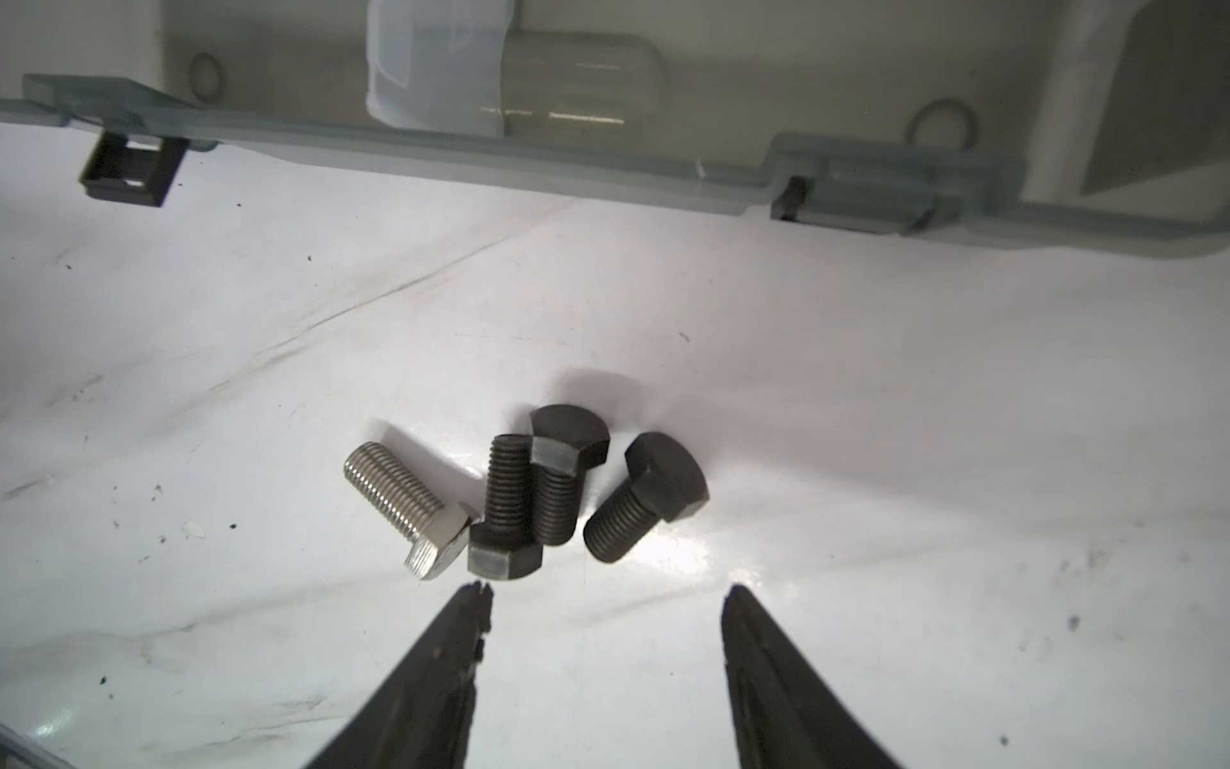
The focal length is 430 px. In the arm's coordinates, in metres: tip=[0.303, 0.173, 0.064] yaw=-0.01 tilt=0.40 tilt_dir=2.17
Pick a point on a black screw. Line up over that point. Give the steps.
Black screw: at (664, 492)
Spot straight below the gripper: (623, 531)
Gap right in the image: about 0.012 m
Gap up in the image: about 0.014 m
Image right, in the arm's axes = (cos(yaw), sin(yaw)) = (cos(-0.01), sin(-0.01)) = (1.000, -0.010)
Image up, in the arm's axes = (-sin(yaw), cos(yaw)) = (0.010, 1.000)
Move = gap right * image right + gap up * image up = 0.012 * (1.000, -0.010) + 0.014 * (0.010, 1.000) = (0.012, 0.014) m
New position = tip + move = (0.303, 0.173) + (0.012, 0.014) = (0.315, 0.187) m
Distance to move = sqrt(0.012^2 + 0.014^2) = 0.018 m
Lined up already (within 0.02 m)? 0.018 < 0.02, so yes
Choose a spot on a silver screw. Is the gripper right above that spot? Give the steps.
Silver screw: at (429, 521)
Spot straight below the gripper: (623, 531)
Gap right in the image: about -0.066 m
Gap up in the image: about -0.006 m (as if seen from straight overhead; perspective puts the point's pixel above the landing spot)
Image right, in the arm's axes = (cos(yaw), sin(yaw)) = (cos(-0.01), sin(-0.01)) = (1.000, -0.010)
Image up, in the arm's axes = (-sin(yaw), cos(yaw)) = (0.010, 1.000)
Move = gap right * image right + gap up * image up = -0.066 * (1.000, -0.010) + (-0.006) * (0.010, 1.000) = (-0.066, -0.005) m
New position = tip + move = (0.303, 0.173) + (-0.066, -0.005) = (0.237, 0.168) m
Distance to move = sqrt((-0.066)^2 + (-0.005)^2) = 0.066 m
Lined up (within 0.02 m)? 0.066 >= 0.02, so no
